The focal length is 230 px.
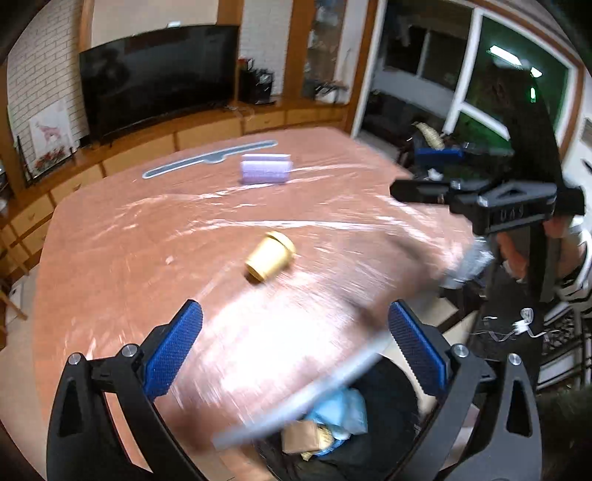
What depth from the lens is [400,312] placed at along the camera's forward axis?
3.83 inches

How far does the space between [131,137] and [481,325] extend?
2497mm

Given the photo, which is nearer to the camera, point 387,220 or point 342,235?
point 342,235

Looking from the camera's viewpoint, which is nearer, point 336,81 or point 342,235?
point 342,235

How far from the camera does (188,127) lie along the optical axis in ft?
4.49

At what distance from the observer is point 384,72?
9.082ft

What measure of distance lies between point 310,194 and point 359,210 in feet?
0.25

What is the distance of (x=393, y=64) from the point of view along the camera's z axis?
8.544 ft

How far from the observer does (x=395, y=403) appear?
265 millimetres

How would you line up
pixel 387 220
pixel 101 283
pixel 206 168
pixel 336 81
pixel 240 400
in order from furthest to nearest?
1. pixel 336 81
2. pixel 206 168
3. pixel 387 220
4. pixel 101 283
5. pixel 240 400

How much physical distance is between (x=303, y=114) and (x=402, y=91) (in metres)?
2.15

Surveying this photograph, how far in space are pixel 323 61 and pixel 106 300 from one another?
114.39 inches

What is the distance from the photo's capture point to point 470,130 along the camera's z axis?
150.6 centimetres

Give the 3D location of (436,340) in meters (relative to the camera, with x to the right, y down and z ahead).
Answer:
(0.057, 0.039, 0.072)

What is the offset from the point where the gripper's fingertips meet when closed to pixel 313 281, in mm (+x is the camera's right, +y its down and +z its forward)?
(21, 4, 97)

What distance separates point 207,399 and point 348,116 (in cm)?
293.8

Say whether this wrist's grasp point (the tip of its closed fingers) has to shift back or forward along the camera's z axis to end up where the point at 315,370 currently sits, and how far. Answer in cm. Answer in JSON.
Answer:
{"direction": "forward", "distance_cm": 3.4}

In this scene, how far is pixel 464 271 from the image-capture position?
296mm

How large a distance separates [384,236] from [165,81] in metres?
1.77

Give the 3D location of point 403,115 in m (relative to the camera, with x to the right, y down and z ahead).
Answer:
(1.657, -1.907, 2.736)

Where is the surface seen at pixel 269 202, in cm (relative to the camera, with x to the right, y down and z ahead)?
(-3.3, -5.3, 30.4)

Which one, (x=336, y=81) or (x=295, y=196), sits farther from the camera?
(x=336, y=81)

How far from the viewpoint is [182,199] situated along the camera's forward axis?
29.0 centimetres

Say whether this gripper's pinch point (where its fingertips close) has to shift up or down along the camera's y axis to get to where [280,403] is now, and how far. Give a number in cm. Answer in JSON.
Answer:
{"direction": "down", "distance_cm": 7.7}

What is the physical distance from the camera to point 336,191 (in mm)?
343

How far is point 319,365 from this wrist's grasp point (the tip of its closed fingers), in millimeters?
80

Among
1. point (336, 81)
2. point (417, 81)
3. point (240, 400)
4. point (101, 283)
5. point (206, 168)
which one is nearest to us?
point (240, 400)
